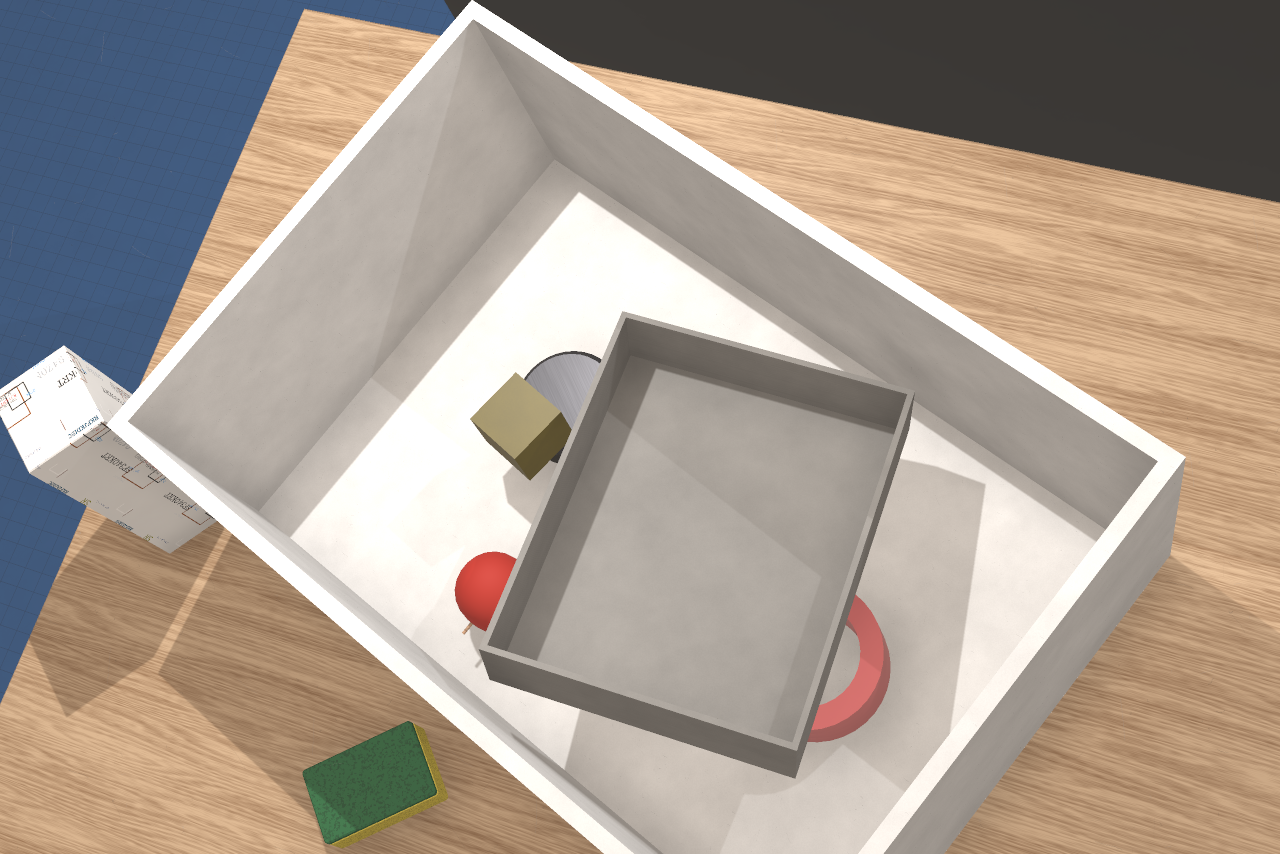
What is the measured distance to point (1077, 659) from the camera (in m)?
1.21

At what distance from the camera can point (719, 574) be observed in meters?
1.26

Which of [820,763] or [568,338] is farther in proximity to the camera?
[568,338]

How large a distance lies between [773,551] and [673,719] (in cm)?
15.7

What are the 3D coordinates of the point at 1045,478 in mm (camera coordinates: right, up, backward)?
(289, -37, -1288)

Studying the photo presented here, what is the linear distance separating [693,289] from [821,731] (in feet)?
1.23

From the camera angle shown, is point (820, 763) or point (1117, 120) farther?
point (1117, 120)

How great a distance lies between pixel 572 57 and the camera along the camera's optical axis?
190.2 centimetres

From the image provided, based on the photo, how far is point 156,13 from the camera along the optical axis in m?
2.68

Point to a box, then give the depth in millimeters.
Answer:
(97, 451), 1292 millimeters

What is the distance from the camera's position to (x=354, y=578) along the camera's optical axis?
1414mm

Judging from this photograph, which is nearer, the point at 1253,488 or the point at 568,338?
the point at 1253,488

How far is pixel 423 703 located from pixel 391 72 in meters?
0.56

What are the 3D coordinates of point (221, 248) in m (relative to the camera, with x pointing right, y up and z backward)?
(-0.359, 0.153, -1.549)

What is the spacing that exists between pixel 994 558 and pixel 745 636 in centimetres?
20.2

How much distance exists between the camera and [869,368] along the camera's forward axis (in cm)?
136.8

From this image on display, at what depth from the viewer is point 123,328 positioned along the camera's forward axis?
250.8 centimetres

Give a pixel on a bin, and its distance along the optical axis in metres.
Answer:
(701, 542), 1.272 metres

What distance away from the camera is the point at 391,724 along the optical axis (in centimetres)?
137.0
